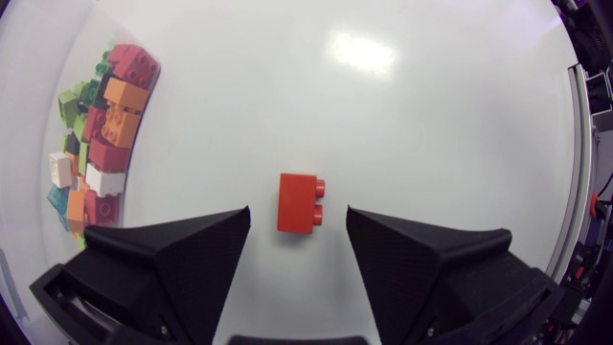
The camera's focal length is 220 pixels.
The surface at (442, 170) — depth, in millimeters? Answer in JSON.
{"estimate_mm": 132}
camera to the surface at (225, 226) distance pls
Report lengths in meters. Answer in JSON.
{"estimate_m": 0.079}
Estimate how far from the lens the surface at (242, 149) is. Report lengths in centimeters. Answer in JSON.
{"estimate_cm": 14.9}
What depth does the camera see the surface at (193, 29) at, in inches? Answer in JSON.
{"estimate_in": 6.4}
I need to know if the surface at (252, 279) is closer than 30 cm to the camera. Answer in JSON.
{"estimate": true}
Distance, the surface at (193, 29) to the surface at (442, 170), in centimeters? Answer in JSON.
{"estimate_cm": 24.2}
